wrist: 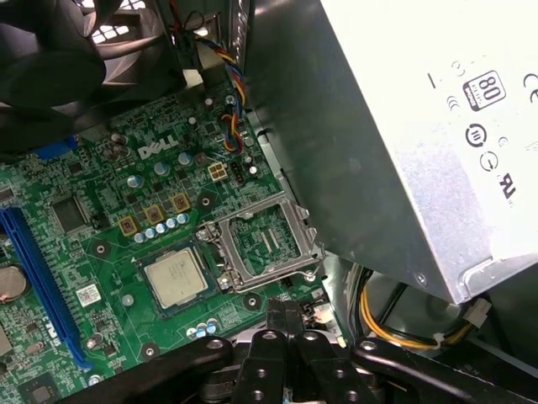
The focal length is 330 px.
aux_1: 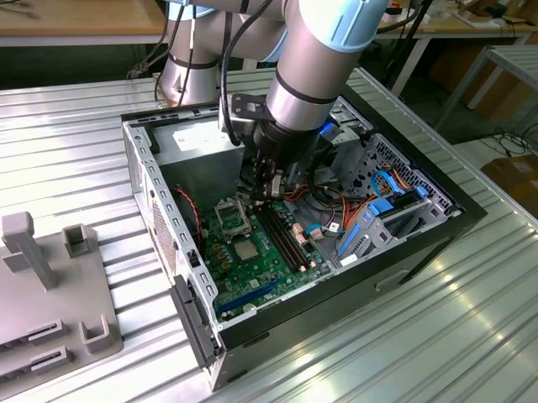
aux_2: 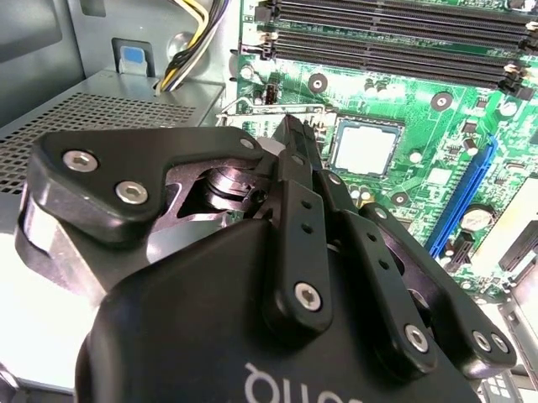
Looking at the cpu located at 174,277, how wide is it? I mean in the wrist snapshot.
about 0.03 metres

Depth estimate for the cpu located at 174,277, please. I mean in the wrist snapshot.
about 0.22 metres

